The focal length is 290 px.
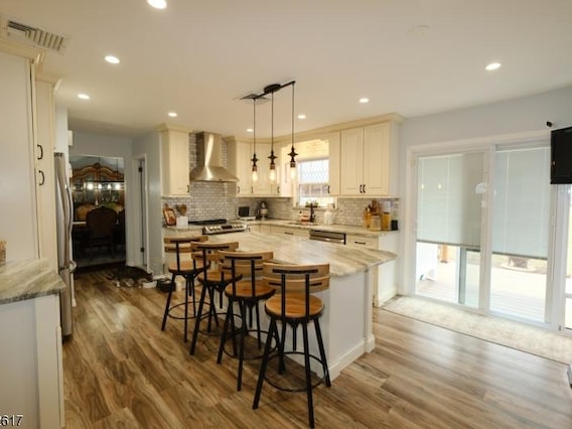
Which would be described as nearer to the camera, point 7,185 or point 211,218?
point 7,185

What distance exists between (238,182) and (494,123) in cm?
406

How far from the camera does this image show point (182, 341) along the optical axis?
2.91 metres

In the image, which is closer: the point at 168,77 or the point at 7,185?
the point at 7,185

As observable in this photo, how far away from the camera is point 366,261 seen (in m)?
2.35

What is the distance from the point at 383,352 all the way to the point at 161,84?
339 centimetres

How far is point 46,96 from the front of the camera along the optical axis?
2.79 meters

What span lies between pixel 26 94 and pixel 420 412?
12.2 ft

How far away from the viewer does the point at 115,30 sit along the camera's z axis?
1991 mm

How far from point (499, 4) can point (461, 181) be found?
2442mm

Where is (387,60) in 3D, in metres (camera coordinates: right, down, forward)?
(0.83, -1.26, 2.38)

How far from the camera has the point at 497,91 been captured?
300 centimetres

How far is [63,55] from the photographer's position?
2.36 m

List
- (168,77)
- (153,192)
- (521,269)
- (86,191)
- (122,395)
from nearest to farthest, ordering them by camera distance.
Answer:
(122,395), (168,77), (521,269), (153,192), (86,191)

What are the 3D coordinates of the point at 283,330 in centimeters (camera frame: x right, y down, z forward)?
(-2, 86, 215)

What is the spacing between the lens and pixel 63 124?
11.7ft

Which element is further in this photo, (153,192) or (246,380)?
(153,192)

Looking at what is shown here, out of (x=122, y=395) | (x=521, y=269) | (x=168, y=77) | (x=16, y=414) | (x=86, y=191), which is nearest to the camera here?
(x=16, y=414)

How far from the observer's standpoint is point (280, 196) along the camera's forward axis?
5.75 m

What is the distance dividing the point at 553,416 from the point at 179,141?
17.3ft

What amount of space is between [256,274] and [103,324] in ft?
6.73

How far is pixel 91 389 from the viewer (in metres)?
2.22

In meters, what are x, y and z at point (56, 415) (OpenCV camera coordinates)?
(-1.28, 1.13, 1.66)
